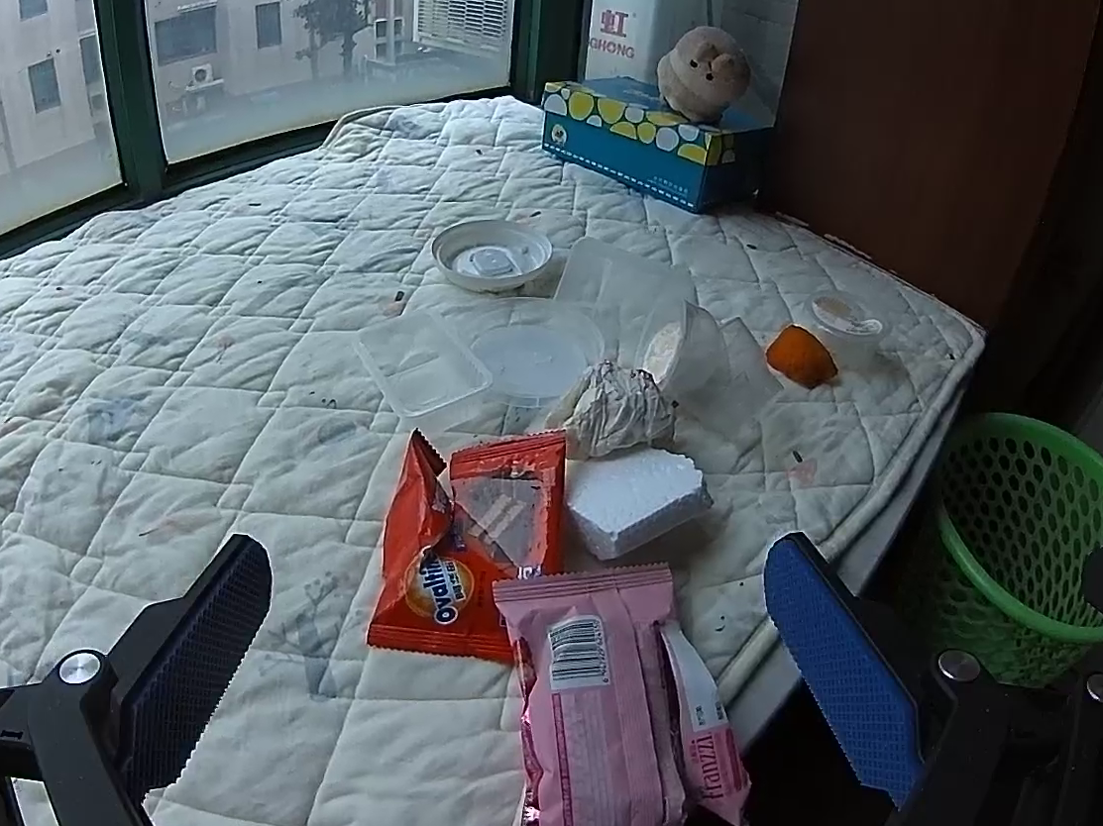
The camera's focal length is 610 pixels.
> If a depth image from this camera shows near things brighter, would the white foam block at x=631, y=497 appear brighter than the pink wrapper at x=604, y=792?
No.
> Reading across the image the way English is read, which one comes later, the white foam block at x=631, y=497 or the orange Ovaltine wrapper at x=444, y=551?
The white foam block.
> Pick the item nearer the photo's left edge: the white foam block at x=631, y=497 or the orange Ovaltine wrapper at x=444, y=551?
The orange Ovaltine wrapper.
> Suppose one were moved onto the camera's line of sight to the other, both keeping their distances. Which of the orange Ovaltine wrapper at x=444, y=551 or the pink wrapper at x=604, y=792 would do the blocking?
The pink wrapper.
